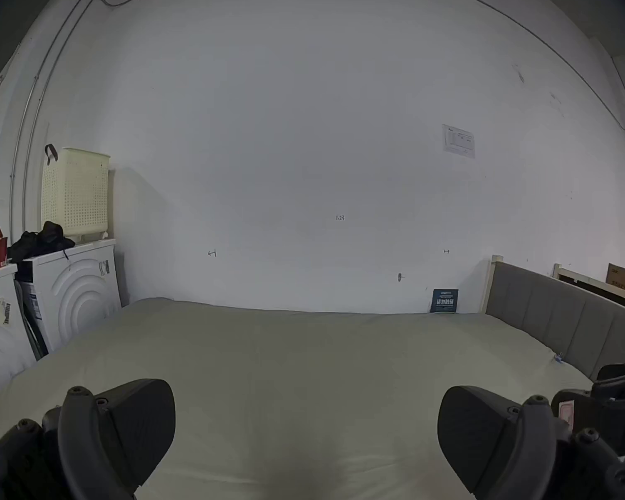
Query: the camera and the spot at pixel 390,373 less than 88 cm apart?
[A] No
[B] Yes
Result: B
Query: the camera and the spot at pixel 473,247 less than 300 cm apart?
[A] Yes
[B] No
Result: A
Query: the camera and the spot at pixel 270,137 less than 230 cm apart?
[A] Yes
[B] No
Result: A
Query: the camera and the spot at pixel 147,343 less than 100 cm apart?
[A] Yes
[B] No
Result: A
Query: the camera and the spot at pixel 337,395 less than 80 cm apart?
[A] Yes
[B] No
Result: A
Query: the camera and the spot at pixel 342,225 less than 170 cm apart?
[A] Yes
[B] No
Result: A
